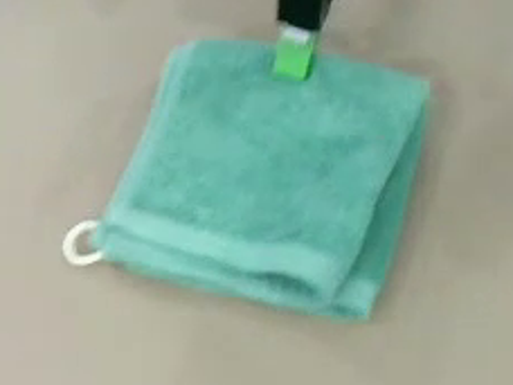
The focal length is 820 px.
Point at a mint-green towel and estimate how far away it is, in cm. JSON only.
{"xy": [264, 185], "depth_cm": 49.9}
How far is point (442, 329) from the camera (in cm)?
47.4
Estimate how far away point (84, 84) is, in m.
0.581
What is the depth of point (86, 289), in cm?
50.6
